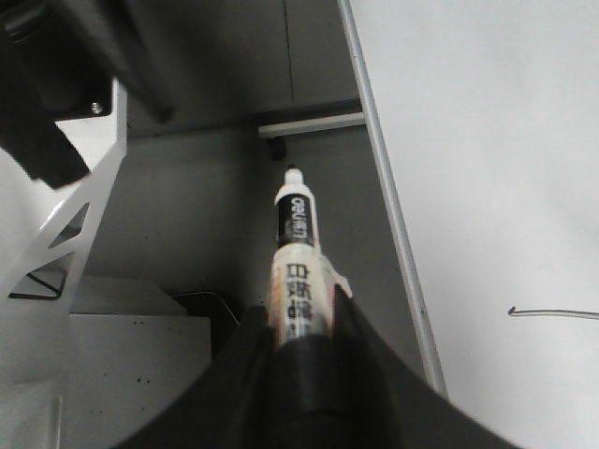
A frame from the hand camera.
[request] Give the depth of point x=443, y=65 relative to the camera. Use cm. Round it. Reply in plain English.
[reply] Measured from the camera, point x=443, y=65 is 40 cm away.
[request] From the camera, how far is point x=529, y=349 in cm? Round it. Reply in plain English.
[reply] The picture puts point x=529, y=349 at a depth of 31 cm.
[request] What depth would a depth sensor at the camera report for point x=595, y=326 in cm? Round it. Reply in plain English.
[reply] Point x=595, y=326 has a depth from the camera of 28 cm.
